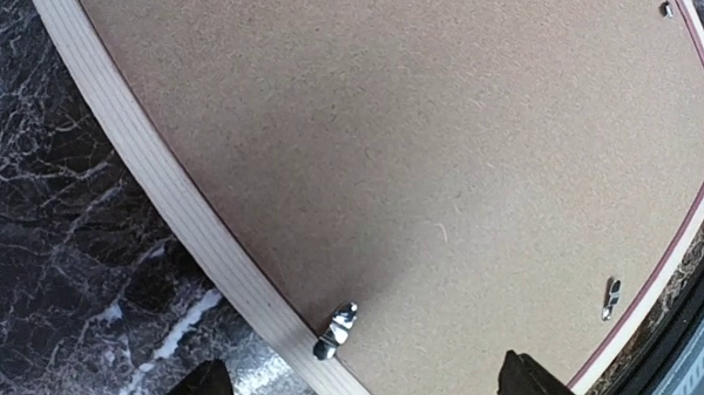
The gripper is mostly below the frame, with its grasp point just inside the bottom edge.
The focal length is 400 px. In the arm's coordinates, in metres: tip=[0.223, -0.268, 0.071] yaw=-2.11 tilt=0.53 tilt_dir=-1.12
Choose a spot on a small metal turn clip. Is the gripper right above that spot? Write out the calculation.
Small metal turn clip: at (334, 336)
Going straight down, the gripper lands at: (329, 327)
Error right in the picture: about 0.002 m
Error up in the picture: about -0.003 m
Picture right, in the arm's axes = (cos(yaw), sin(yaw)) = (cos(-2.11), sin(-2.11)) = (-0.513, -0.858)
Picture up, in the arm's axes = (-sin(yaw), cos(yaw)) = (0.858, -0.513)
Move = error right * picture right + error up * picture up = 0.002 * (-0.513, -0.858) + (-0.003) * (0.858, -0.513) = (-0.004, 0.000) m
Goal = tip + move = (0.223, -0.268) + (-0.004, 0.000) = (0.219, -0.268) m
Distance to move = sqrt((-0.004)^2 + 0.000^2) = 0.004 m
Lined up (within 0.02 m)? 0.004 < 0.02, so yes
